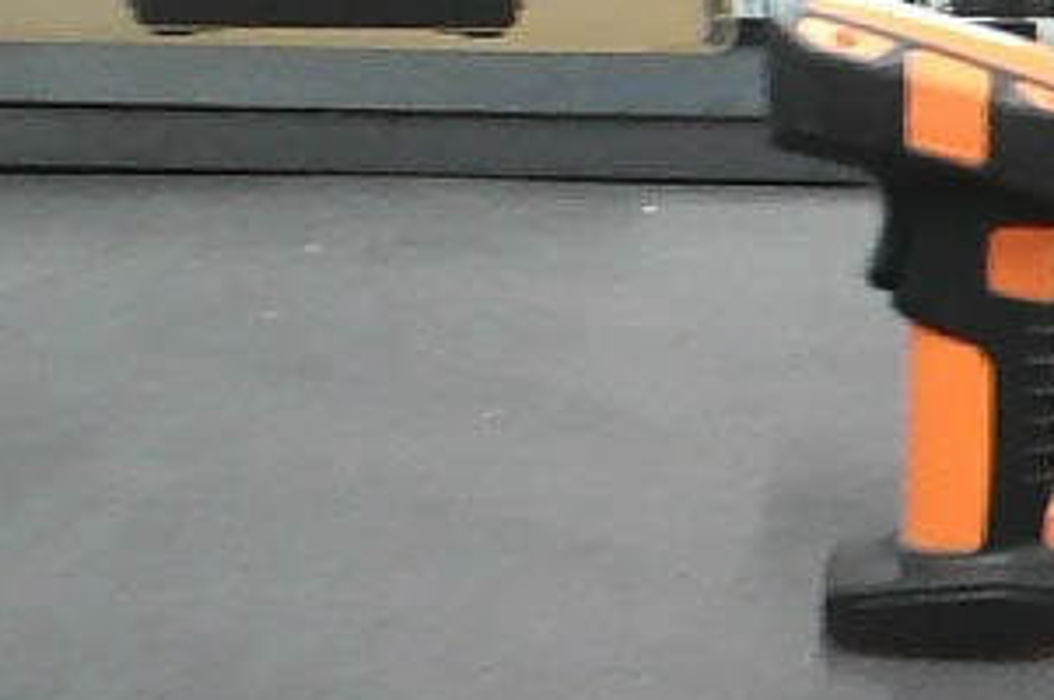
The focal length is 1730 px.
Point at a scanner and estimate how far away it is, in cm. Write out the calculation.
Position in the image: (950, 348)
Opposite edges: (948, 19), (948, 652)
Size in the image = 652 − 19 = 633 px
True size ≈ 17.5 cm
Depth = focal length × true size / size in the image = 1730 × 17.5 / 633 = 47.8 cm
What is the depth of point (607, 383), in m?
0.71
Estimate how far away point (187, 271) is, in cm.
88.1
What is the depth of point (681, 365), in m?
0.74
